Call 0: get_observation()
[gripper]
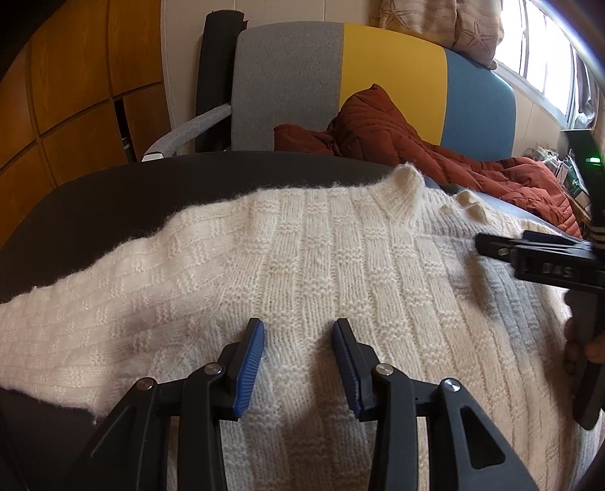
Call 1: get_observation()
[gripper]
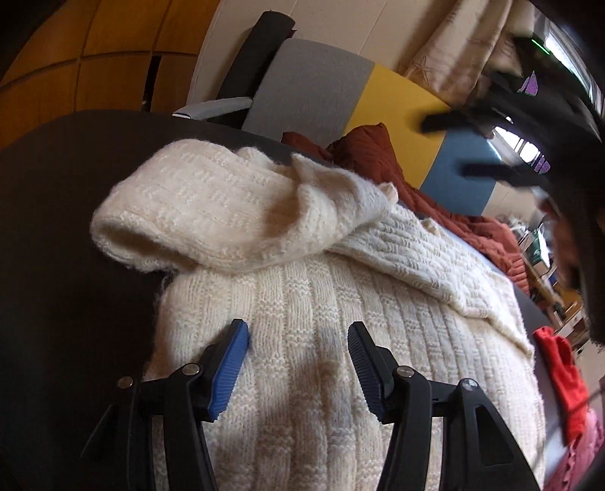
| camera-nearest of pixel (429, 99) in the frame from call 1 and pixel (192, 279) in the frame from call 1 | pixel (192, 279) in the frame from call 1 |
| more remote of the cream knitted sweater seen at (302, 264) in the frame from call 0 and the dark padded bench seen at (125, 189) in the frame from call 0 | dark padded bench |
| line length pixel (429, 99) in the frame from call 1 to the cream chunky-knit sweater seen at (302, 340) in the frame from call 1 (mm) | 1009 |
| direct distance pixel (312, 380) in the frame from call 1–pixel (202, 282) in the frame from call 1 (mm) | 75 |
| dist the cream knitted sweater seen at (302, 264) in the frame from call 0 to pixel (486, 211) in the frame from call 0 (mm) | 210 |
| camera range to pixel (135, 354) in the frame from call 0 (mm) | 103 |
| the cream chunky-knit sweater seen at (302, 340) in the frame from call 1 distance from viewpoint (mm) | 117 |
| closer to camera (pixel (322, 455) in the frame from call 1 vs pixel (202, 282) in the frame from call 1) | pixel (322, 455) in the frame from call 1 |
